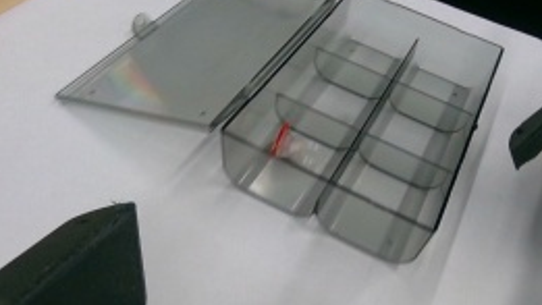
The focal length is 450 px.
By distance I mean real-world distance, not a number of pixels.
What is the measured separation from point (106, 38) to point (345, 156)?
20.5cm

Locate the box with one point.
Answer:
(360, 135)

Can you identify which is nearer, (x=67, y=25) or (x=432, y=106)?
(x=432, y=106)

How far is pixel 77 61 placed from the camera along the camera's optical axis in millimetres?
339

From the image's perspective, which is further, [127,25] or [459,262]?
[127,25]

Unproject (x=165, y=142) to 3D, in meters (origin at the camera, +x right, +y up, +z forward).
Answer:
(-0.065, 0.006, 0.295)

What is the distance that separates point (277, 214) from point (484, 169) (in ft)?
0.49

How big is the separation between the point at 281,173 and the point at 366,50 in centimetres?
17.5

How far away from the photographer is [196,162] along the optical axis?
0.29 m

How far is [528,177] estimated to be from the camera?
296 millimetres

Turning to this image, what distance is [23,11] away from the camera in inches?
14.60

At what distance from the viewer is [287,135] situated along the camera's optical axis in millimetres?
303

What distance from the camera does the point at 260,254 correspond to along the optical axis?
0.813ft

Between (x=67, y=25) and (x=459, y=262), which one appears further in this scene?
(x=67, y=25)

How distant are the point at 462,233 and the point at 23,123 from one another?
11.01 inches

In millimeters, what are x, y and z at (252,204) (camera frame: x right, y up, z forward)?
(-10, -31, 269)

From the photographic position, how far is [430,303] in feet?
0.77

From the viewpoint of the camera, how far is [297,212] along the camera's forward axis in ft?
0.85
